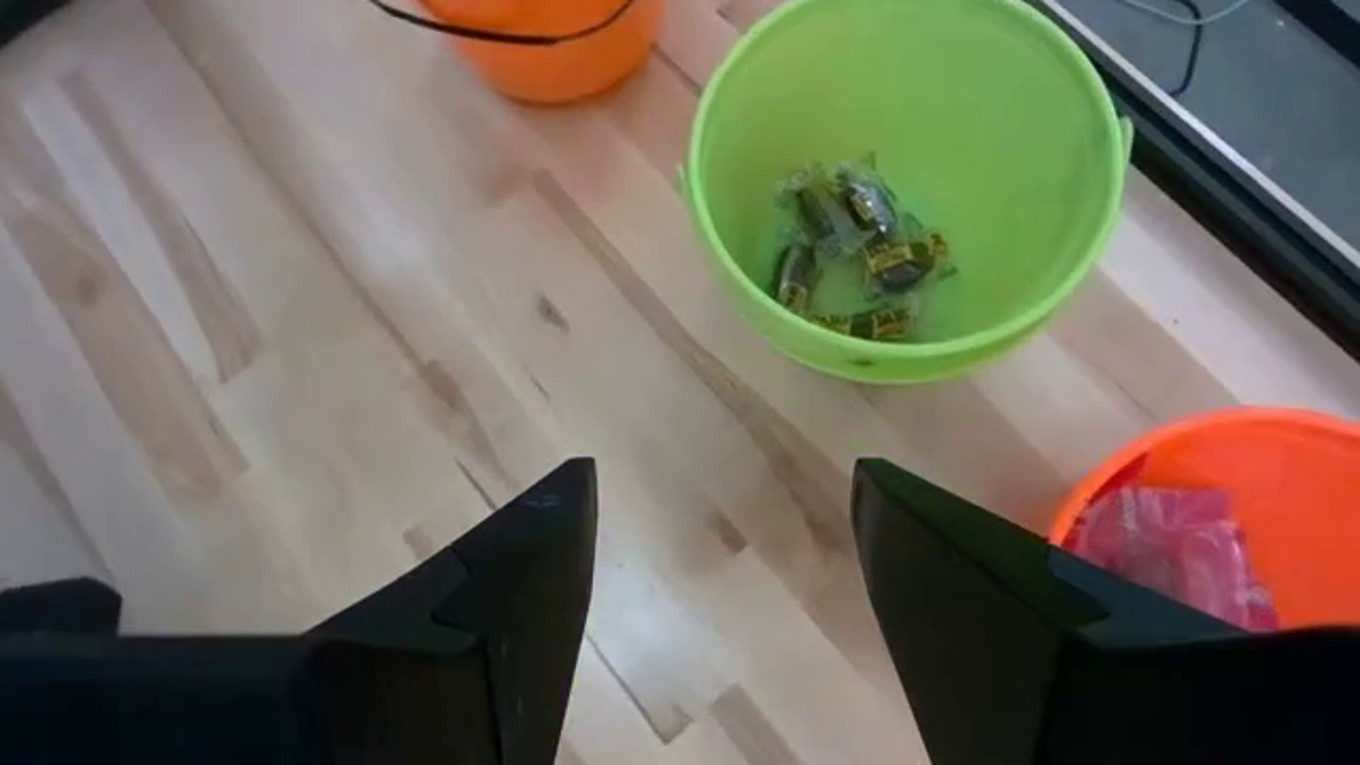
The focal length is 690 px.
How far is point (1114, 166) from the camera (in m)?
0.231
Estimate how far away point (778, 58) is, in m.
0.268
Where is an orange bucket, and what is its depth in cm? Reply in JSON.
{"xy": [1242, 506], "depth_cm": 26.5}
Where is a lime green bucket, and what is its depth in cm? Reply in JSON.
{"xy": [914, 179], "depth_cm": 34.4}
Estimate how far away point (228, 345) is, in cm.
37.4
